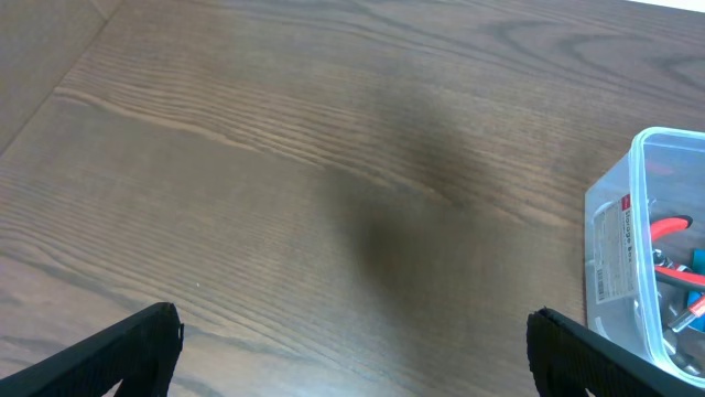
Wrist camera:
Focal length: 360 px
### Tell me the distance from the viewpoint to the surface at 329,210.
37.1 cm

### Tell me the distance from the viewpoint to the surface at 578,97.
41.4 cm

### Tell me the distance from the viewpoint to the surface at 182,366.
31.7 cm

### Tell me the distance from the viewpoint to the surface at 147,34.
48.8 cm

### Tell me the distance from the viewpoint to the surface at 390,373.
30.7 cm

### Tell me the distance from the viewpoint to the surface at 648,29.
45.1 cm

